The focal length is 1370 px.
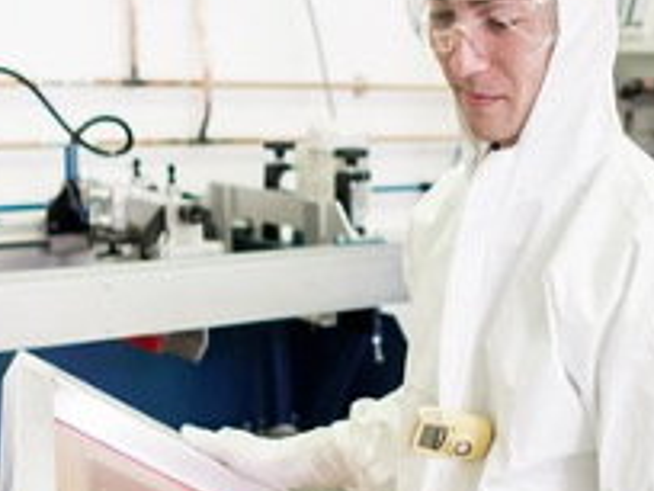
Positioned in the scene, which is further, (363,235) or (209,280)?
(363,235)

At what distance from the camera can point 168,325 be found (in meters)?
1.57

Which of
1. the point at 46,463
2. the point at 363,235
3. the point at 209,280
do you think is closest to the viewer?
the point at 46,463

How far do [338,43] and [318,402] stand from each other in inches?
45.3

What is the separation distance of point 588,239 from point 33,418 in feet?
1.33

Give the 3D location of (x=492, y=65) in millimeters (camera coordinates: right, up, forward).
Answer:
(127, 138, 1050)

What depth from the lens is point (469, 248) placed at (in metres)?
1.07

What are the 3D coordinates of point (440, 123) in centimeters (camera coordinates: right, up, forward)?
(26, 28, 315)

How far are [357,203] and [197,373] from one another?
338 millimetres

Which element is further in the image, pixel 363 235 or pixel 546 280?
pixel 363 235

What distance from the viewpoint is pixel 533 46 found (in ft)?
3.40

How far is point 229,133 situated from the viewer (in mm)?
2874

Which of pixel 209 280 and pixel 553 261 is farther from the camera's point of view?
pixel 209 280

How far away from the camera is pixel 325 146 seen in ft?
6.38

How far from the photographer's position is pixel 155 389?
199 centimetres

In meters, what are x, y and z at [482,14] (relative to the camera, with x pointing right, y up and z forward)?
(0.12, 0.18, 1.04)

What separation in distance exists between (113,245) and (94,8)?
3.15ft

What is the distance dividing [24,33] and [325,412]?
103 centimetres

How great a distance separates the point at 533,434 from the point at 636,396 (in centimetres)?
9

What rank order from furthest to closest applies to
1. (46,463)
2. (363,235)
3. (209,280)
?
(363,235)
(209,280)
(46,463)

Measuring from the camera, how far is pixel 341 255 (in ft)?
5.60

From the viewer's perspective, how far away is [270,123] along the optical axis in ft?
9.58

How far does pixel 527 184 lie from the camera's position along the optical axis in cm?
106
